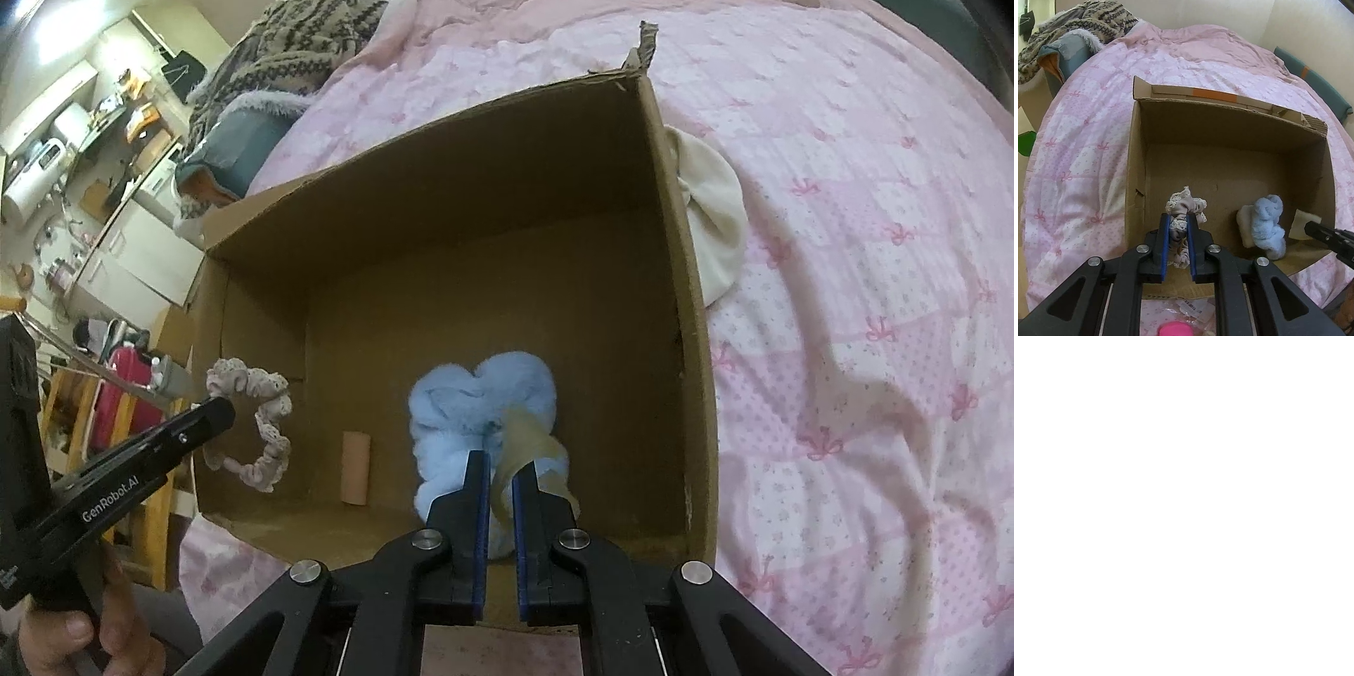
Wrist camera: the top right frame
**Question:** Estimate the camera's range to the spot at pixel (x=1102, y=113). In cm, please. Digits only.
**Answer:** 30.0

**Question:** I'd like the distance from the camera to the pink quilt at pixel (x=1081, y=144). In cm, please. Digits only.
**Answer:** 24.8

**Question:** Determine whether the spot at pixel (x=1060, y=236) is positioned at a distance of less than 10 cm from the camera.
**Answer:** No.

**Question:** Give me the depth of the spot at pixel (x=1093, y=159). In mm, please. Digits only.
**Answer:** 242

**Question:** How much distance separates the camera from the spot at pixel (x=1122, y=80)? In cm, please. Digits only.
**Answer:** 37.2

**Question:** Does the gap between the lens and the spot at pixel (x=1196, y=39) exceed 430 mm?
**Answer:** Yes.

